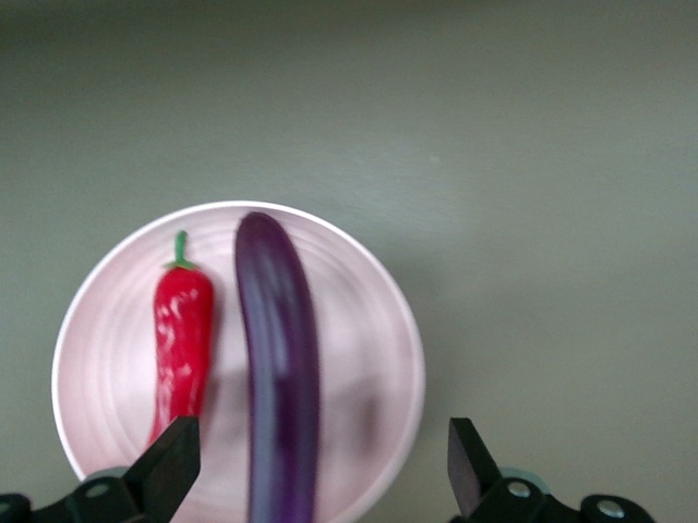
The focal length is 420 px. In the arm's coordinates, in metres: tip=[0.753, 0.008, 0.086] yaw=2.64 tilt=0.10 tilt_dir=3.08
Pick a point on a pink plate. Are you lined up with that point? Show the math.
Pink plate: at (370, 359)
Where the gripper would land: (323, 382)
Offset right in the image: about 0.029 m
Offset up in the image: about 0.002 m
Image right, in the arm's axes = (cos(yaw), sin(yaw)) = (cos(2.64), sin(2.64)) = (-0.877, 0.481)
Image up, in the arm's axes = (-sin(yaw), cos(yaw)) = (-0.481, -0.877)
Move = offset right * image right + offset up * image up = 0.029 * (-0.877, 0.481) + 0.002 * (-0.481, -0.877) = (-0.026, 0.012) m
Goal = tip + move = (0.753, 0.008) + (-0.026, 0.012) = (0.727, 0.020) m
Distance to move = sqrt((-0.026)^2 + 0.012^2) = 0.029 m
Lined up (within 0.02 m)? 0.029 >= 0.02, so no
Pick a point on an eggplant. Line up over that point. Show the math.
Eggplant: at (281, 359)
Where the gripper would land: (323, 382)
Offset right in the image: about -0.020 m
Offset up in the image: about 0.016 m
Image right, in the arm's axes = (cos(yaw), sin(yaw)) = (cos(2.64), sin(2.64)) = (-0.877, 0.481)
Image up, in the arm's axes = (-sin(yaw), cos(yaw)) = (-0.481, -0.877)
Move = offset right * image right + offset up * image up = -0.020 * (-0.877, 0.481) + 0.016 * (-0.481, -0.877) = (0.010, -0.024) m
Goal = tip + move = (0.753, 0.008) + (0.010, -0.024) = (0.763, -0.016) m
Distance to move = sqrt(0.010^2 + (-0.024)^2) = 0.026 m
Lined up before moving (within 0.02 m)? 0.026 >= 0.02, so no
